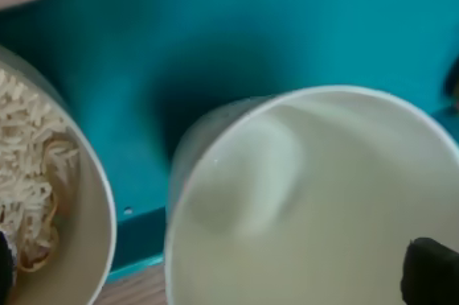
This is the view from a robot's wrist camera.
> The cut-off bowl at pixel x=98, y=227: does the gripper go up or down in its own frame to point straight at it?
down
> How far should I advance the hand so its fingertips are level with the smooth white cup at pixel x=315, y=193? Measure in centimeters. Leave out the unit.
6.7
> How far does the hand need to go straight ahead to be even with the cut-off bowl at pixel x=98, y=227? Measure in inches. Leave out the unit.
1.4
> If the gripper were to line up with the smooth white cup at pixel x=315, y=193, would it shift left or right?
right
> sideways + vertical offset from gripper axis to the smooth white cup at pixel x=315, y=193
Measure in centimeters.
4.3 to the right; 3.5 down
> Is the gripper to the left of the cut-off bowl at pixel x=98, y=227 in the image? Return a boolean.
false
